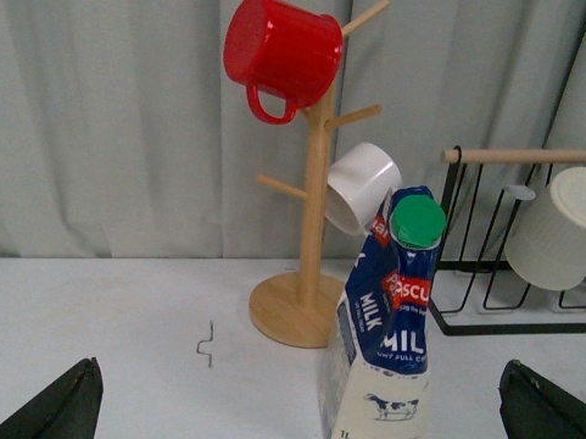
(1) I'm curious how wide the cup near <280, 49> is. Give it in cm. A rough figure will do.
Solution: 9
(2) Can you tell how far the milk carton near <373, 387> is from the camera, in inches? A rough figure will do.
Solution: 13
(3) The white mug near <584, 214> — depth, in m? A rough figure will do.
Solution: 0.41
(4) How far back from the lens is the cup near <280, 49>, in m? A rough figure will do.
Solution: 0.35
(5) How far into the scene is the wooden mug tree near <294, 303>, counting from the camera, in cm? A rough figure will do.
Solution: 53
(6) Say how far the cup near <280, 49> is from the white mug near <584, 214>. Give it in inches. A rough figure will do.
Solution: 12
